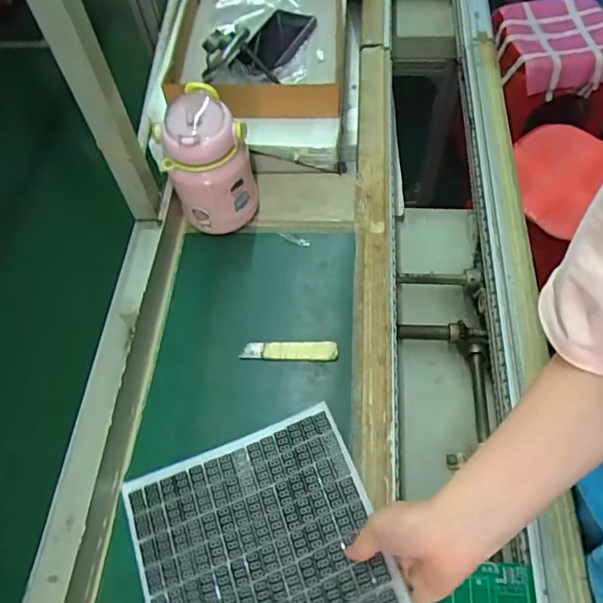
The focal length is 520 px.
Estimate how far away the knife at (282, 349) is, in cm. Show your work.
Edges: (241, 351), (338, 351)
Physical span across the view ≈ 11.1 cm
Span in the image = 338 − 241 = 97 px
Distance from the camera = focal length × physical span / span in the image = 520 × 11.1 / 97 = 59.5 cm
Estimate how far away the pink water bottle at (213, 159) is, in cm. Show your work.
Edges: (188, 83), (225, 234)
Physical span across the view ≈ 19.0 cm
Span in the image = √((225 − 188)² + (234 − 83)²) = 155 px
Distance from the camera = focal length × physical span / span in the image = 520 × 19.0 / 155 = 63.7 cm
